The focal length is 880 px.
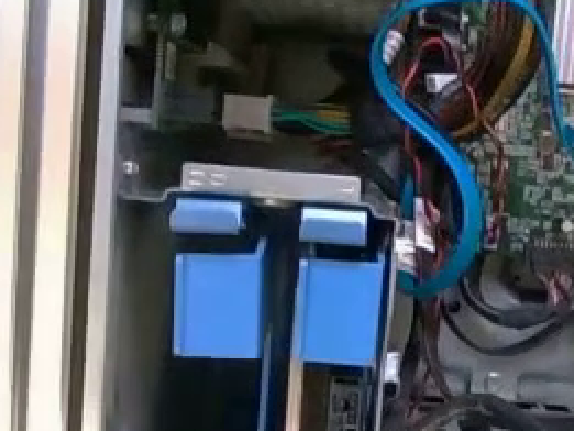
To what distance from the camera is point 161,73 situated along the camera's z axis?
230mm

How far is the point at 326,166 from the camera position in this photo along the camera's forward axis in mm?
289

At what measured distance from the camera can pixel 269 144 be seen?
0.913ft

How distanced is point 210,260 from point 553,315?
0.575 feet

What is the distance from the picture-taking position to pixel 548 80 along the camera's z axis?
336 millimetres

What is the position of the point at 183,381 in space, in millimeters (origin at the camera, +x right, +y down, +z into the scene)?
(-37, 60, 322)

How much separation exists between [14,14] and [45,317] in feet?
0.41

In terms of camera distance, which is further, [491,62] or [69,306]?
[69,306]

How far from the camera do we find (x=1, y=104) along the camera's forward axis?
37.3 centimetres

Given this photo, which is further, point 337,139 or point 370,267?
point 337,139

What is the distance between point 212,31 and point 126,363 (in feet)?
0.31

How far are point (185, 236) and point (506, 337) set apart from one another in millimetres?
189

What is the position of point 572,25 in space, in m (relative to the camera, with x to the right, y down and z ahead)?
(0.111, -0.074, 0.329)

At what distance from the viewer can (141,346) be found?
260 mm

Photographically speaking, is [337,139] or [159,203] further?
[337,139]

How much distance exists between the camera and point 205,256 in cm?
21.8

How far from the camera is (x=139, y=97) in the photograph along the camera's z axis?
0.23 m

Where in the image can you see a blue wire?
[423,130]
